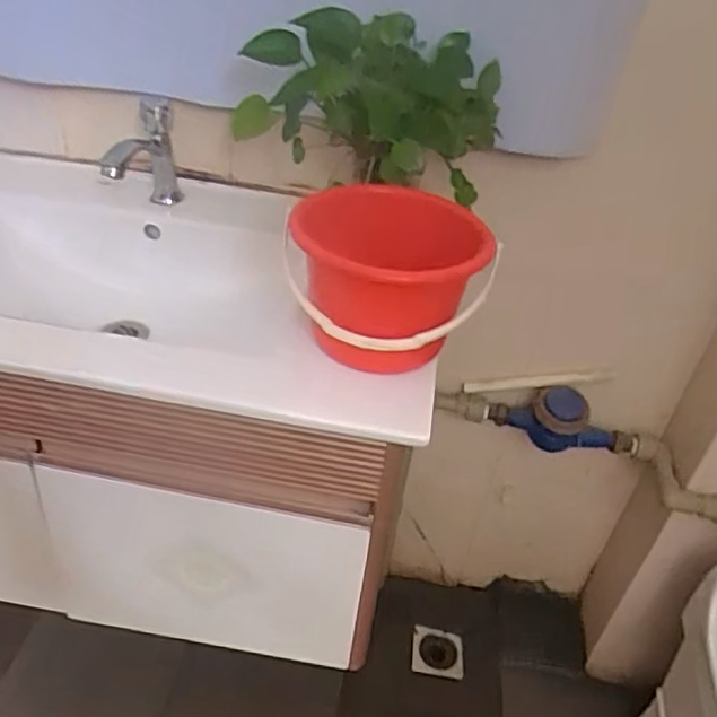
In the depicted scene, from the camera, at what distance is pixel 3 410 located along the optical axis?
2.252 ft

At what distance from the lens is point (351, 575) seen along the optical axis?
2.436ft

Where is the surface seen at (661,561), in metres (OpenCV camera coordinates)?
(0.518, 0.348, 1.147)

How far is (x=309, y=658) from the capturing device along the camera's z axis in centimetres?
84.7

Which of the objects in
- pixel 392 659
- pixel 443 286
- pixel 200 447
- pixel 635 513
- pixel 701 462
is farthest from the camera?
pixel 392 659

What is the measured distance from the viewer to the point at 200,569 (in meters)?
0.775

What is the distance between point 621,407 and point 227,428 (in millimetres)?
706

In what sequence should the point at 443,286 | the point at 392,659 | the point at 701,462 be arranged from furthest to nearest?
1. the point at 392,659
2. the point at 701,462
3. the point at 443,286

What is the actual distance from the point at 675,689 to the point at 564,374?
568 millimetres

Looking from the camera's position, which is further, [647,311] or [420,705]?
[420,705]

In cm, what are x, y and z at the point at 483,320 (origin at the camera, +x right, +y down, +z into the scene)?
(20.4, -6.3, 108.9)

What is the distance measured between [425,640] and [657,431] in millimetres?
645

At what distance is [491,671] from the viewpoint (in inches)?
52.19

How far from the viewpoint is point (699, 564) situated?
1.079 metres

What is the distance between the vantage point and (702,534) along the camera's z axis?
1.070m

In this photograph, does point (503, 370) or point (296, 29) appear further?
point (503, 370)

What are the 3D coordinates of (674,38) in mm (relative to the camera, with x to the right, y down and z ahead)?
(506, -512, 1068)

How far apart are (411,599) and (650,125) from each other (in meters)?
1.079

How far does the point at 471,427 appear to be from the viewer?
1.117 m

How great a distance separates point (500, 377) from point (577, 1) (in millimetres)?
567

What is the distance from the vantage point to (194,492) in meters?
0.706

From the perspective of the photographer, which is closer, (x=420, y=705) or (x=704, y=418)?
(x=704, y=418)

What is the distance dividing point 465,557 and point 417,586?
13.4cm
